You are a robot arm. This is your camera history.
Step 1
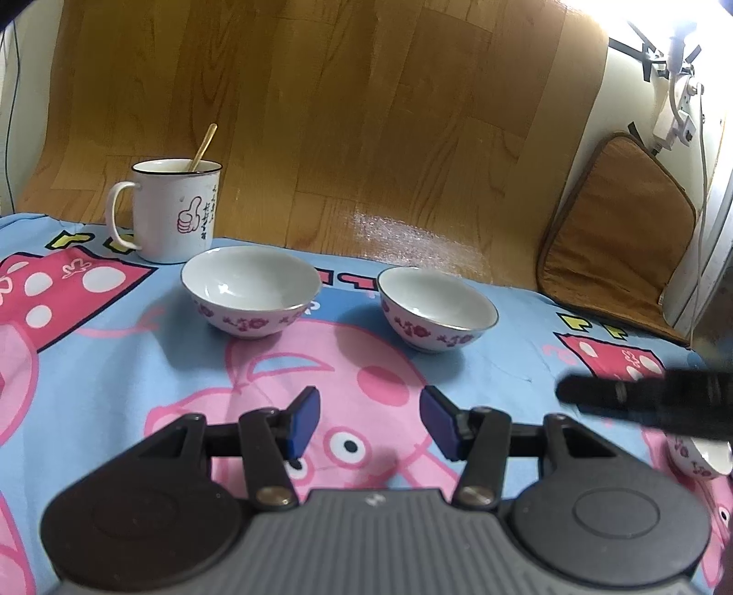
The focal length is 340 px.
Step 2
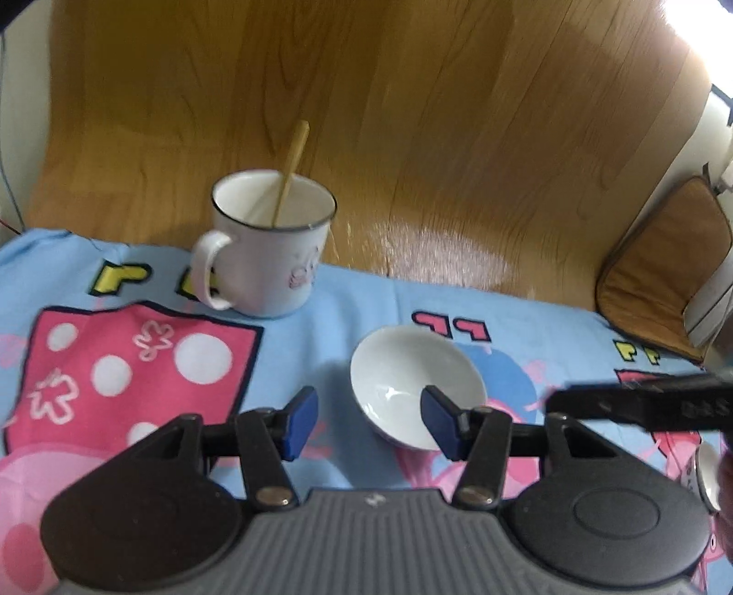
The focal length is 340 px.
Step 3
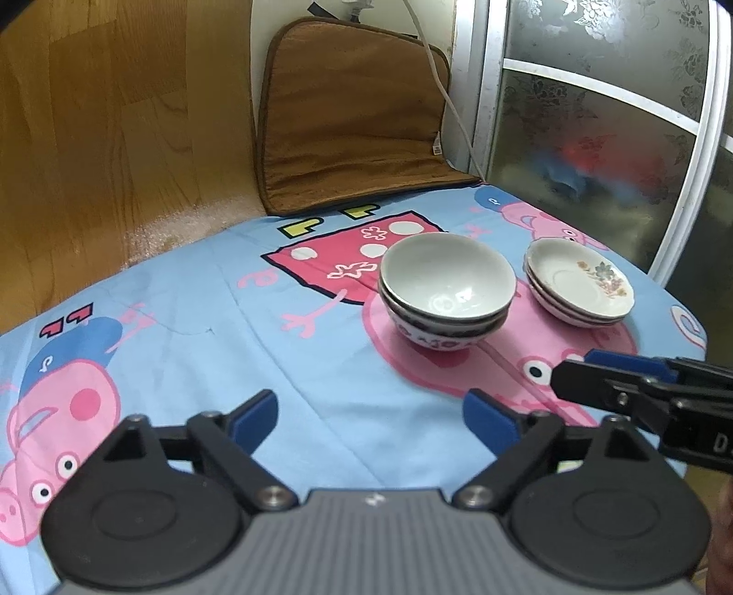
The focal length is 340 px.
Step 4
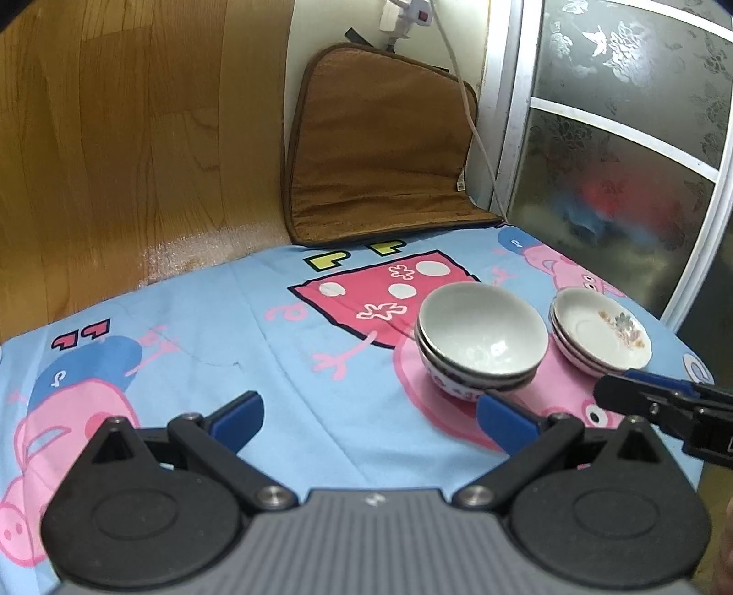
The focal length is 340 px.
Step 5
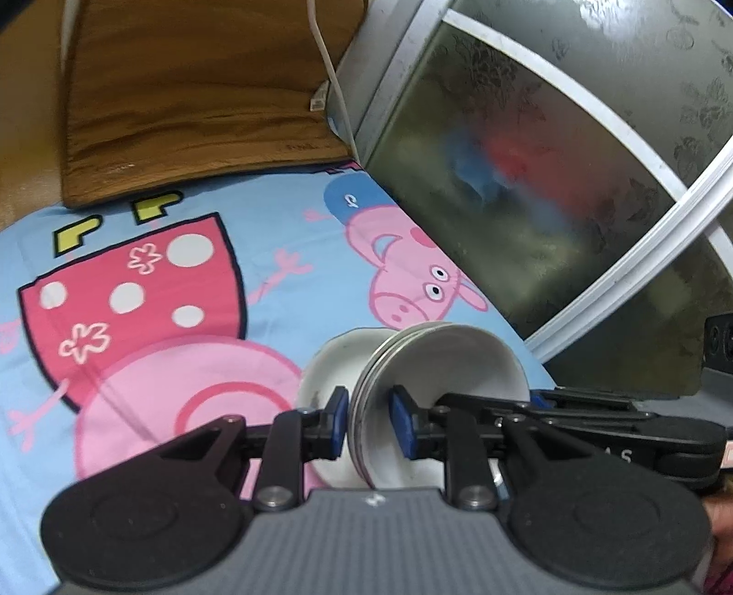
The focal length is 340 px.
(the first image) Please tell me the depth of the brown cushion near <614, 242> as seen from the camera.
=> About 0.450 m
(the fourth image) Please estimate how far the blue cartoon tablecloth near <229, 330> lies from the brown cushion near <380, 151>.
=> About 0.368 m
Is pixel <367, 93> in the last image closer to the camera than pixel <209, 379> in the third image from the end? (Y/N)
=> N
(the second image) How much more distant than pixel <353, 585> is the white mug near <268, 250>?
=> About 0.164 m
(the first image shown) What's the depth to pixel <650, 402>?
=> About 0.098 m
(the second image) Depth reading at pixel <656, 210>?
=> About 0.353 m
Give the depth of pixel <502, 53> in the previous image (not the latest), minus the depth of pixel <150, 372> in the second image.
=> 0.302 m
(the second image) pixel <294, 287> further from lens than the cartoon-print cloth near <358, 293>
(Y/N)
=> N
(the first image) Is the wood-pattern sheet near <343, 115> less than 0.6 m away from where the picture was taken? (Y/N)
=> Y
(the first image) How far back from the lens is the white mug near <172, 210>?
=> About 0.242 m
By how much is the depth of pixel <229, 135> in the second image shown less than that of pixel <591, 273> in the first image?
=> 0.211 m
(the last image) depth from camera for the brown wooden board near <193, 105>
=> About 0.305 m
